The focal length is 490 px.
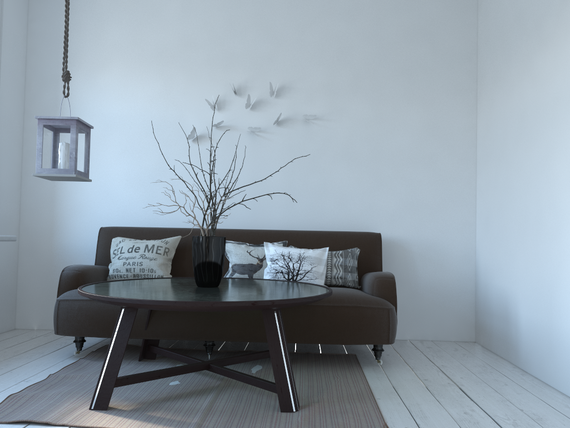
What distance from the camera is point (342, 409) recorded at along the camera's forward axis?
221 centimetres

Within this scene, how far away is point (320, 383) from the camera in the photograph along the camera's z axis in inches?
103

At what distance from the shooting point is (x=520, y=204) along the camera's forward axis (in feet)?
10.2

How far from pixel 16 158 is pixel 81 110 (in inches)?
25.0

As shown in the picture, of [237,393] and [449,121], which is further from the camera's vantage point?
[449,121]

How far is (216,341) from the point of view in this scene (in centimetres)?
363

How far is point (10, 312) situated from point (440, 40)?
4.04 metres

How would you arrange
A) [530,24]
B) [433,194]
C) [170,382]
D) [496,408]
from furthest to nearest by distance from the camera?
1. [433,194]
2. [530,24]
3. [170,382]
4. [496,408]

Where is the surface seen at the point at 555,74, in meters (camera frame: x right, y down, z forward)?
(1.48, -0.81, 2.70)

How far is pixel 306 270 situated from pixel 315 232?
47 centimetres

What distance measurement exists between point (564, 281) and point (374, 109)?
6.46 feet

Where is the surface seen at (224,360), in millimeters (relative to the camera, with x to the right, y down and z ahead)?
(-326, 740, 2663)

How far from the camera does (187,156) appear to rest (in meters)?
3.97

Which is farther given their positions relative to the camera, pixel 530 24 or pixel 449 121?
pixel 449 121

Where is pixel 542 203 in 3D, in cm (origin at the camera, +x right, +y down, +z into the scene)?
(147, -11, 281)

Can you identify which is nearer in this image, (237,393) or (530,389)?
(237,393)

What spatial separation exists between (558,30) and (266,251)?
7.09ft

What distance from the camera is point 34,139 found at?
4.02 m

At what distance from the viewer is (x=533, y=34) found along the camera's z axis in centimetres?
296

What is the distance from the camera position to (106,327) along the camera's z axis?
2952 millimetres

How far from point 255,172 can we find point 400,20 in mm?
1676

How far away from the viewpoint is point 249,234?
3.70 m

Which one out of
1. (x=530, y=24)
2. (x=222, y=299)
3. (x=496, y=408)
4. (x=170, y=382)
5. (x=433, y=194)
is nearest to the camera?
(x=222, y=299)
